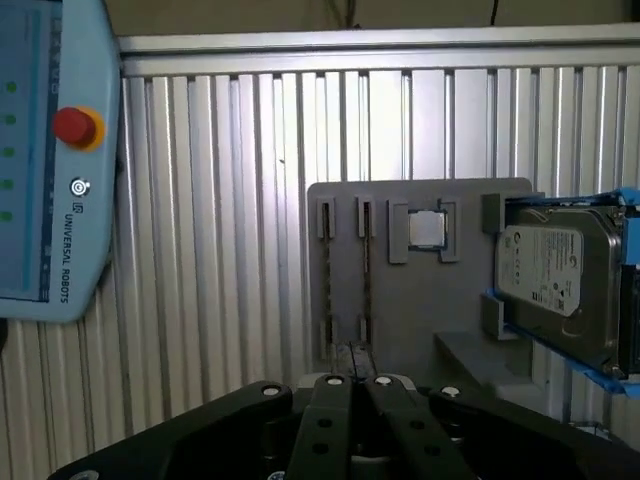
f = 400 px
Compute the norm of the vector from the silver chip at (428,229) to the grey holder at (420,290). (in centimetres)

Approximately 6 cm.

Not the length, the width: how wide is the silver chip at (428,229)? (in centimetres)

My estimate is 3 cm.

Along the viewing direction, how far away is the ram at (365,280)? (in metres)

0.36 m or so.

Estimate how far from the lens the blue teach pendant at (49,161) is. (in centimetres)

Looks like 34 cm.

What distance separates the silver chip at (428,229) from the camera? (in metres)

About 0.35 m.

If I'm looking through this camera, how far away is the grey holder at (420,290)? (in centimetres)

Approximately 37 cm.

